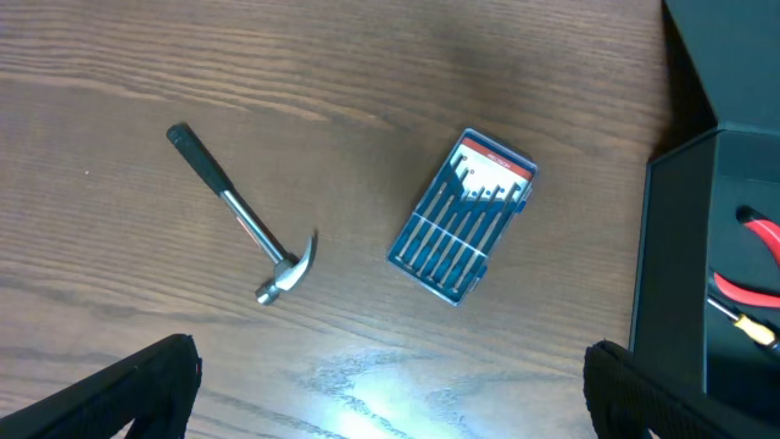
What's the horizontal offset of the screwdriver at (759, 333) from the tool tip in this view?
Options: 27cm to the right | 27cm to the left
27cm to the right
Is the gripper going to be short of the screwdriver at (759, 333) even after moving 10cm in the direction it points?
Options: No | Yes
Yes
